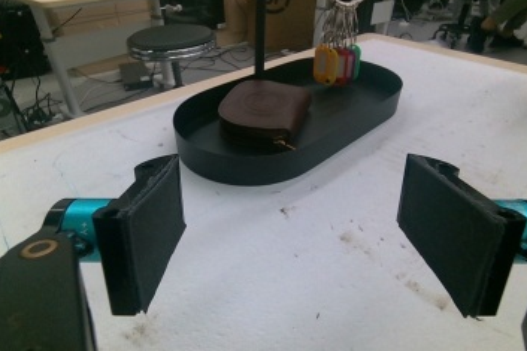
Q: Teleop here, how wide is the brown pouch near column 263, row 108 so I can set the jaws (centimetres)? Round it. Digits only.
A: 9
